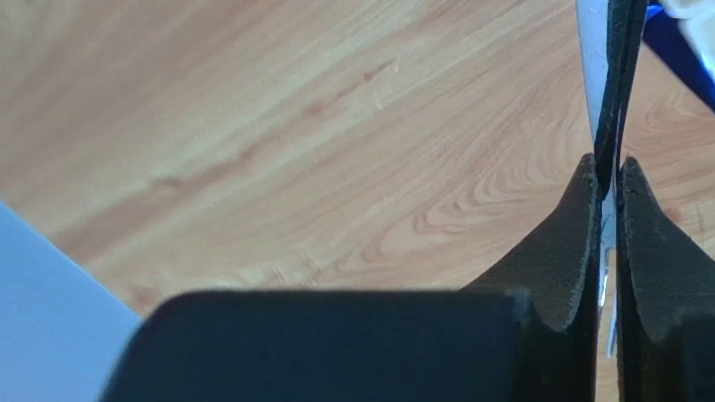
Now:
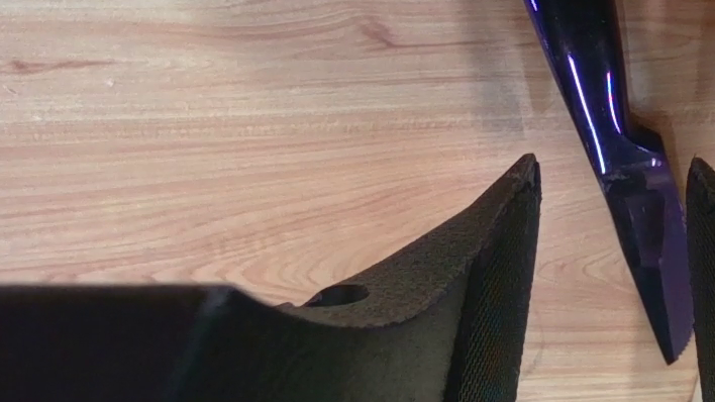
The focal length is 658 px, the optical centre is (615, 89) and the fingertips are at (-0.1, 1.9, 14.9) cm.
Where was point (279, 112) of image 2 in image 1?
[464, 57]
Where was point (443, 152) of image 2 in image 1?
[545, 48]
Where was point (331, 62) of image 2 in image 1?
[472, 15]
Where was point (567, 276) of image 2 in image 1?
[665, 120]
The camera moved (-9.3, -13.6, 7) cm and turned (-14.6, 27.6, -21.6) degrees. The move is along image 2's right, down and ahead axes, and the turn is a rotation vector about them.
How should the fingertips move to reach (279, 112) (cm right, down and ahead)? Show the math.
Same point in image 1: (464, 57)
Lens distortion: small
With the camera's turn undone = (464, 57) rotated by (14.6, -27.6, 21.6) degrees = (106, -299)
Shift in y = -299 - 112 = -411 px
Pixels from centre = -299 - 89 = -388 px
Depth = (focal length * move down - pixels from centre * move ahead) / shift = (658 * (-13.6) - (-388) * 7) / (-411) = (-8948.8 - (-2716)) / (-411) = -6232.8 / (-411) = 15.2 cm
Right of the camera = (x - centre x) * depth / focal length = (279 - 615) * 15.2 / 658 = -7.8 cm
Down from the camera = (y - centre y) * depth / focal length = (112 - 89) * 15.2 / 658 = 0.5 cm
From the fingertips = (right, down, depth) - fingertips = (-7.8, 0.5, 15.2) - (-0.1, 1.9, 14.9) = (-7.7, -1.4, 0.3) cm
Would closing now pinch that exact spot? no
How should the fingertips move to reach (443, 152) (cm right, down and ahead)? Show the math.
Same point in image 1: (545, 48)
Lens distortion: small
With the camera's turn undone = (545, 48) rotated by (14.6, -27.6, 21.6) degrees = (232, -251)
Shift in y = -251 - 152 = -403 px
Pixels from centre = -251 - 89 = -340 px
Depth = (focal length * move down - pixels from centre * move ahead) / shift = (658 * (-13.6) - (-340) * 7) / (-403) = (-8948.8 - (-2380)) / (-403) = -6568.8 / (-403) = 16.3 cm
Right of the camera = (x - centre x) * depth / focal length = (443 - 615) * 16.3 / 658 = -4.3 cm
Down from the camera = (y - centre y) * depth / focal length = (152 - 89) * 16.3 / 658 = 1.6 cm
From the fingertips = (right, down, depth) - fingertips = (-4.3, 1.6, 16.3) - (-0.1, 1.9, 14.9) = (-4.2, -0.3, 1.4) cm
Would closing now pinch that exact spot? maybe
